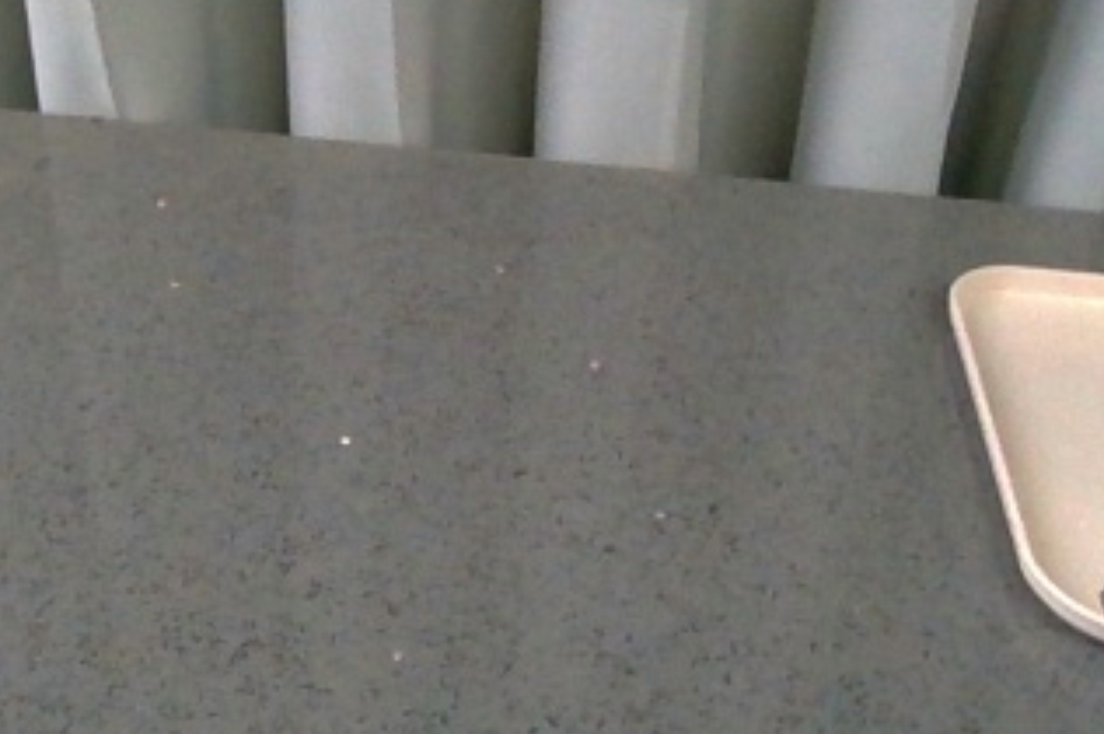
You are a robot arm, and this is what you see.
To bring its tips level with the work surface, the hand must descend 23.7 centimetres.
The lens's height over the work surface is 30.8 centimetres.
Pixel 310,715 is 0.0 centimetres above the work surface.
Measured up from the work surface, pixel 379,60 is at 4.9 centimetres.
